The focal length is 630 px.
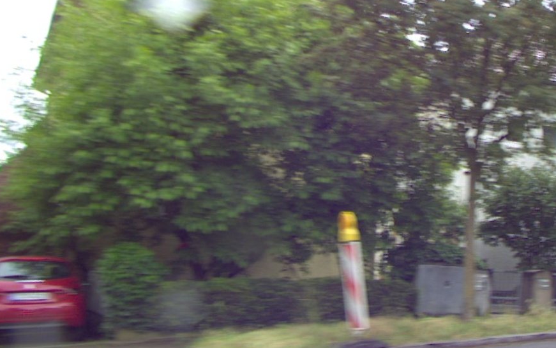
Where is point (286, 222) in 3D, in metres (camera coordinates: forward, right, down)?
(11.59, 0.17, 0.86)

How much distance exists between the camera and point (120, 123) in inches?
395

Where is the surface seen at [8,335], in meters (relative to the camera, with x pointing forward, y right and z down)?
(12.29, -4.98, 2.91)

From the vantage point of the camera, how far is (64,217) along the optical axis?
11.2 metres

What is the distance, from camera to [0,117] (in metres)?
13.0

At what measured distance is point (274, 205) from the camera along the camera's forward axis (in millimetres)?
12037

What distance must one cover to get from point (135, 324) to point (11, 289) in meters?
1.95

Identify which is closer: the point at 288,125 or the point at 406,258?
the point at 288,125

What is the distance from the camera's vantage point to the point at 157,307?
424 inches

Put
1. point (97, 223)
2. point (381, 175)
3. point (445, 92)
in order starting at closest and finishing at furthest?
point (445, 92)
point (97, 223)
point (381, 175)

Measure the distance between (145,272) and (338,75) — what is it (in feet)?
14.7

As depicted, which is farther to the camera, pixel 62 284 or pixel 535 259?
pixel 535 259

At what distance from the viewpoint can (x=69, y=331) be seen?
511 inches

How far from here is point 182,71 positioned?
11.7 metres

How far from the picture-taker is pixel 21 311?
34.0ft

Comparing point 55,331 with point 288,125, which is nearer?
point 288,125

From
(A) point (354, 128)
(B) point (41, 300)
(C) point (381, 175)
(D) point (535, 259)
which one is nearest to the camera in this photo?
(B) point (41, 300)

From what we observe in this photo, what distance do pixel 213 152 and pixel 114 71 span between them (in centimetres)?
197

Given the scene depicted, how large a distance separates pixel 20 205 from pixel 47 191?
174 cm

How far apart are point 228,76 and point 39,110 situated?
11.0 feet

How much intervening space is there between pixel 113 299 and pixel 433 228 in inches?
311

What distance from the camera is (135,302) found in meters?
10.7

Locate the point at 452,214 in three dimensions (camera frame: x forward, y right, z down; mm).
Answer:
(13762, 3929, 859)
